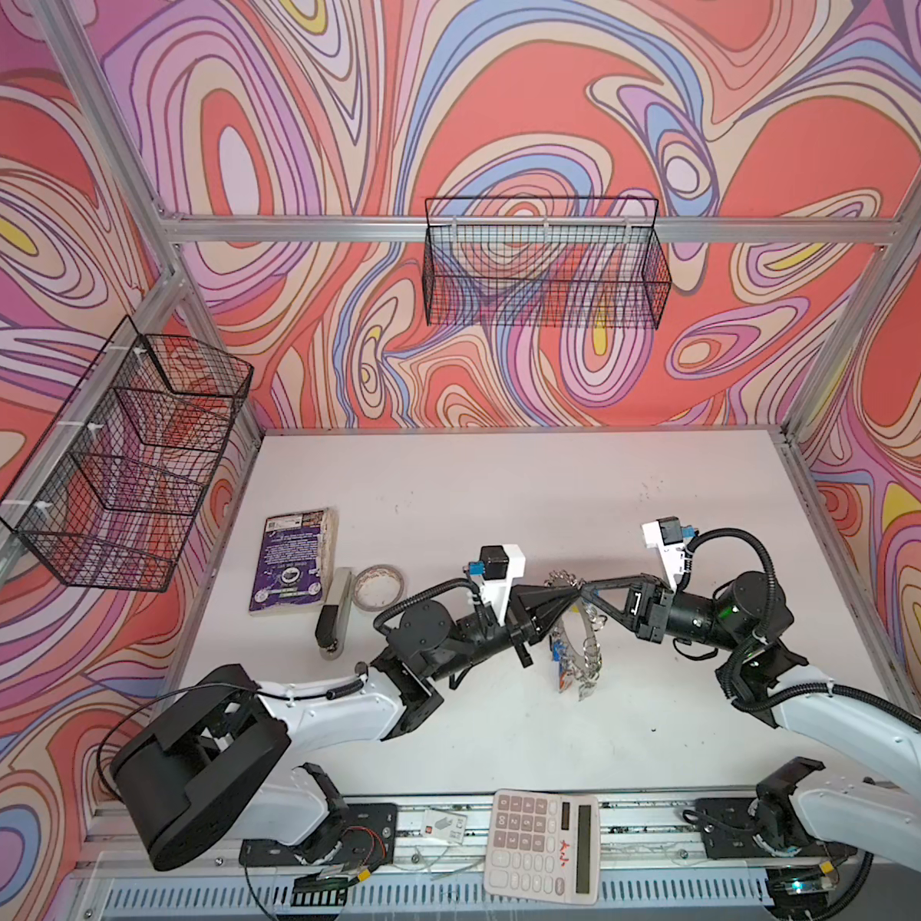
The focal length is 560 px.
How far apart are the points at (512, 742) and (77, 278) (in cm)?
88.3
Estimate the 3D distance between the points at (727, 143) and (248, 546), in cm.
106.3
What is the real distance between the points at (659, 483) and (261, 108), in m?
0.926
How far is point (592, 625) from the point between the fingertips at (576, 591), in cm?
4.6
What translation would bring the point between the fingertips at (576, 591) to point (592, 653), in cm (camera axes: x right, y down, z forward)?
1.9, 7.6, -0.8
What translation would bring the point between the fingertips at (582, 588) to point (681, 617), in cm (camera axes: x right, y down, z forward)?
11.3, 2.8, -4.0
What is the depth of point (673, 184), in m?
0.911
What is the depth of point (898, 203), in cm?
91.7
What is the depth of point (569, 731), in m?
0.843
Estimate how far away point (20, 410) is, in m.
0.667
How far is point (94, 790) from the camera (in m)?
0.763
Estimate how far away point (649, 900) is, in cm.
70.8
